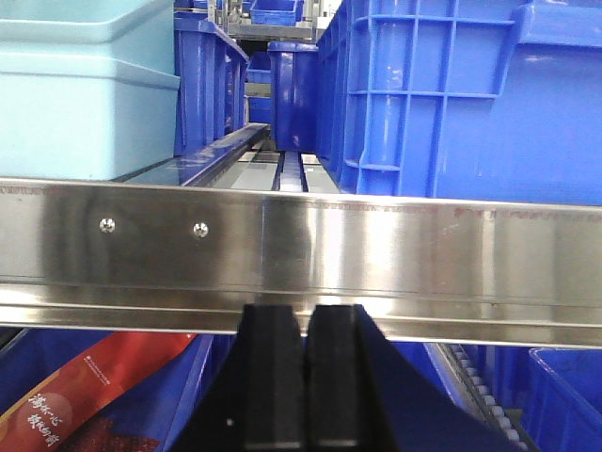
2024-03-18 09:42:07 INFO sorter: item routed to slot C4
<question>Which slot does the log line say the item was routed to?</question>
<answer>The item was routed to slot C4.</answer>
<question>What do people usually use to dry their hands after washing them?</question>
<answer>A towel</answer>
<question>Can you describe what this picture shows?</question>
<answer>A shiny metal frame runs across the view with blue and pale cyan plastic bins behind it, a red packet below it at the left, and dark gripper fingers at the bottom.</answer>
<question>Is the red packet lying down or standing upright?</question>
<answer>Lying down</answer>
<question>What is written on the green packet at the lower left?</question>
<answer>The packet at the lower left is red, not green, and it has white Chinese characters on it.</answer>
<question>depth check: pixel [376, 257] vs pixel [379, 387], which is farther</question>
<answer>Pixel [376, 257].</answer>
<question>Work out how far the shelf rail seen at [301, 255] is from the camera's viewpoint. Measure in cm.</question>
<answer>Roughly 29.3 centimetres.</answer>
